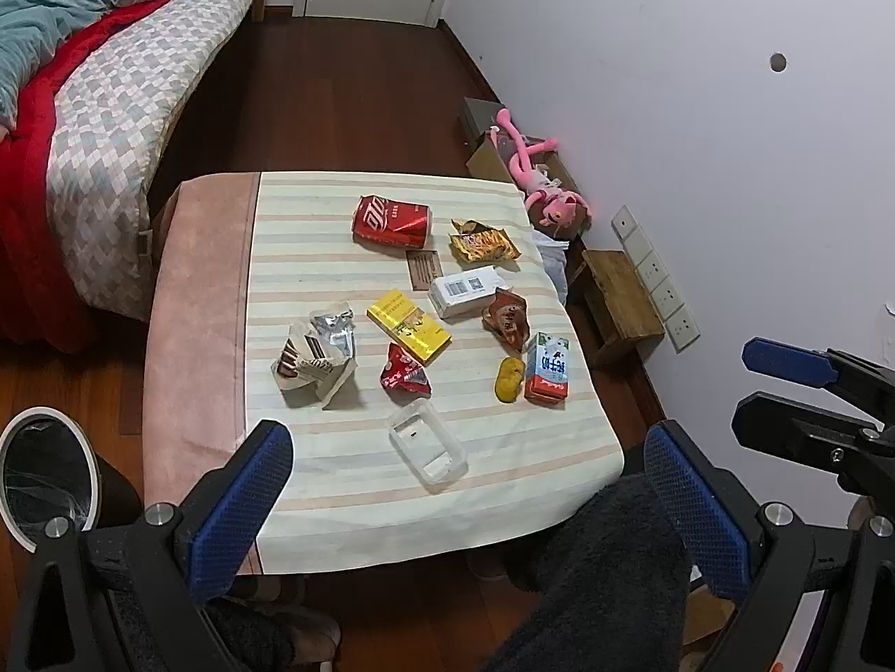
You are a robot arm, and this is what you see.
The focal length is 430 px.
The depth at the striped table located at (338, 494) is 0.409 m.
From the lens, the red can is about 0.590 m away.
Between the wooden stool located at (621, 303) and the striped table, the distance is 0.884 m.
When the pink plush toy and the wooden stool are compared by camera distance, the farther is the pink plush toy.
